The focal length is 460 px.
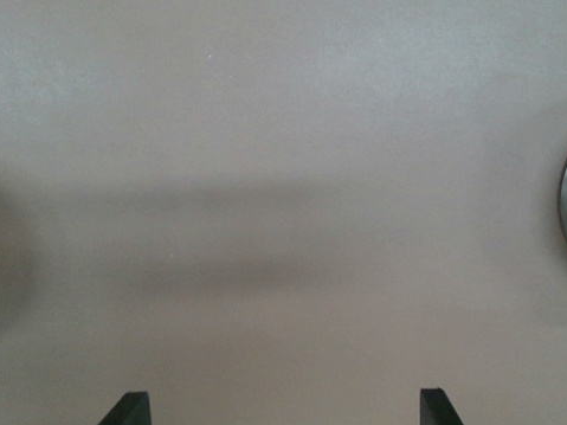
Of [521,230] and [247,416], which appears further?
[247,416]

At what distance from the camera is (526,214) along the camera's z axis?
519 millimetres

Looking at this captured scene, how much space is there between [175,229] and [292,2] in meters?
0.293

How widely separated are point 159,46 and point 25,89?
169 millimetres

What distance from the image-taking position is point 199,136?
21.46 inches

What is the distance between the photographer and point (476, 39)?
1.600 ft

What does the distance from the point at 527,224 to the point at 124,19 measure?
0.517 m

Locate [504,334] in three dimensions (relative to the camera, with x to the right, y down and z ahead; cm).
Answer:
(27.9, 15.4, 55.2)

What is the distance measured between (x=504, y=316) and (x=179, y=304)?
0.412 m

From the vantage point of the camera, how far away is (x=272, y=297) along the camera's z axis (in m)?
0.576

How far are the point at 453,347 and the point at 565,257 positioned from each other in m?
0.174

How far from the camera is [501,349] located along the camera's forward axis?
557 millimetres

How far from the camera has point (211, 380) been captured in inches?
24.06

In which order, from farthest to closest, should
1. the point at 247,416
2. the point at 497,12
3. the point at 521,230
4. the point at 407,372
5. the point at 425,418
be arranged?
the point at 247,416 > the point at 407,372 > the point at 521,230 > the point at 497,12 > the point at 425,418

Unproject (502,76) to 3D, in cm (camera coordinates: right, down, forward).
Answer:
(24.2, -15.0, 49.2)

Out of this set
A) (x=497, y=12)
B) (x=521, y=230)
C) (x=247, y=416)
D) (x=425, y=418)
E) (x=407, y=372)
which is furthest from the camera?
(x=247, y=416)

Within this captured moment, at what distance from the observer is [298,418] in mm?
609

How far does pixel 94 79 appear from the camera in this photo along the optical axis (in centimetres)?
54.6

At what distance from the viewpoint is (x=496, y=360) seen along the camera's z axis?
0.560 m

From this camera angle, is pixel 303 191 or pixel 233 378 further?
pixel 233 378

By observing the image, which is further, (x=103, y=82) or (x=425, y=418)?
(x=103, y=82)

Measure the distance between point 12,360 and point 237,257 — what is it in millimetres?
350

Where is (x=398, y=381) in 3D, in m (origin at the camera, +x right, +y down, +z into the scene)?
(0.150, 0.222, 0.581)
